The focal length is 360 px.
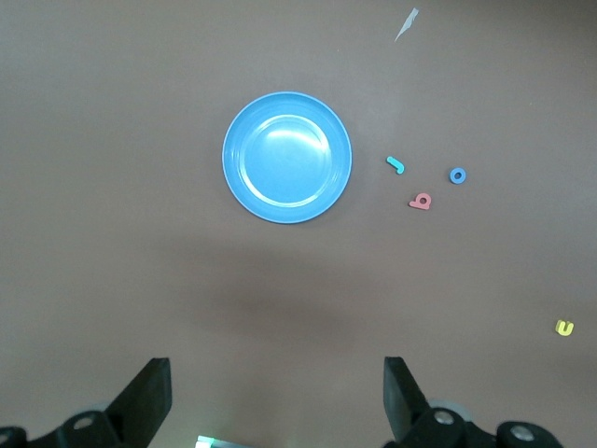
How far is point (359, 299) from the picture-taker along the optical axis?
60.8 cm

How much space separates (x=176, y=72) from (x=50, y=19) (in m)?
0.201

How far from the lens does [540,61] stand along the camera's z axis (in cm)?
54.9

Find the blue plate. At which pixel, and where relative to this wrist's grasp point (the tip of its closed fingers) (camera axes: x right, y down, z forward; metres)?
(287, 157), offset (-0.011, -0.173, 0.403)

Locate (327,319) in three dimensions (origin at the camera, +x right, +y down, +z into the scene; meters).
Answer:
(0.045, 0.155, 0.614)

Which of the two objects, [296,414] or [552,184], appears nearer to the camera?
[552,184]

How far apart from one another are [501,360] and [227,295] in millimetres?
488

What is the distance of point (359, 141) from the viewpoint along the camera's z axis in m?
0.569

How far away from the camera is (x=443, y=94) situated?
55.8 centimetres

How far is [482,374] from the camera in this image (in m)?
0.629

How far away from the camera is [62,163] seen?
0.575 m

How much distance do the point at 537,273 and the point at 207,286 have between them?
55.4 cm

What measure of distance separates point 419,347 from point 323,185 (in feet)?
1.068

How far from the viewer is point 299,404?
63.7 centimetres

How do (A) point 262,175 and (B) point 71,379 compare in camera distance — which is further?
(B) point 71,379

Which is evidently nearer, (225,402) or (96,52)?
(96,52)

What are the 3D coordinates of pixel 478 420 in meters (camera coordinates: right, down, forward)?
(0.317, 0.345, 0.642)

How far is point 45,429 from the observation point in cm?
64.7
